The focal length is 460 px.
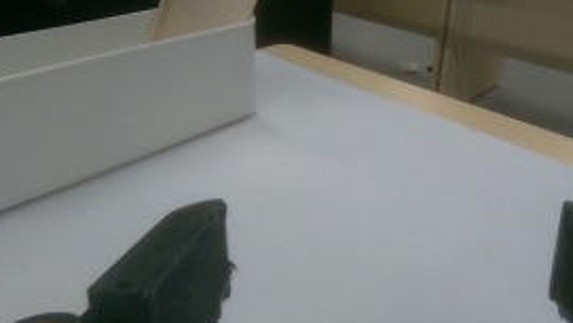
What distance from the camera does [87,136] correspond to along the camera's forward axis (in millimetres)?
367

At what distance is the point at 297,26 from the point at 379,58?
4.188ft

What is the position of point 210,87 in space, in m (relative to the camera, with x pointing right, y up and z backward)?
(-0.065, 0.064, -0.422)

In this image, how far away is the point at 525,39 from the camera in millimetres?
1530

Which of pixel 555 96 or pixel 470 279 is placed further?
pixel 555 96

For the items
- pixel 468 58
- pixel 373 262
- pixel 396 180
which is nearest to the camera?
pixel 373 262

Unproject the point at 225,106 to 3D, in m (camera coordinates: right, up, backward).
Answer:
(-0.055, 0.050, -0.441)

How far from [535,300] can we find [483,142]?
0.646ft

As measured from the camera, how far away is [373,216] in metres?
0.329

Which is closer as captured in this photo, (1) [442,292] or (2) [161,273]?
(2) [161,273]

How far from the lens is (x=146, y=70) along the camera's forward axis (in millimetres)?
378

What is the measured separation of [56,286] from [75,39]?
22.9 centimetres

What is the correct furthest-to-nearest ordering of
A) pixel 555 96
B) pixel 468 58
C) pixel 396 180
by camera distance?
pixel 555 96 > pixel 468 58 > pixel 396 180

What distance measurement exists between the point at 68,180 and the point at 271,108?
20.5 centimetres

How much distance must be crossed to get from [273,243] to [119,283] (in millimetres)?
246

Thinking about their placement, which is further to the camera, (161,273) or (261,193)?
(261,193)

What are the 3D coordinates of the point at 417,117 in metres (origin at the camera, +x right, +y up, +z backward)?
(0.135, 0.046, -0.463)

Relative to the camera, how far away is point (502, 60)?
6.864ft

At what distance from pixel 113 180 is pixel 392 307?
246 mm

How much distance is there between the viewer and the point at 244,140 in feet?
1.430

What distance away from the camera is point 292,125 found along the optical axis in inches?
18.03

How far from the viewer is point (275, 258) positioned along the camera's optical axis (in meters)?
0.299

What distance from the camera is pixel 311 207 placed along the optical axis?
0.343 m
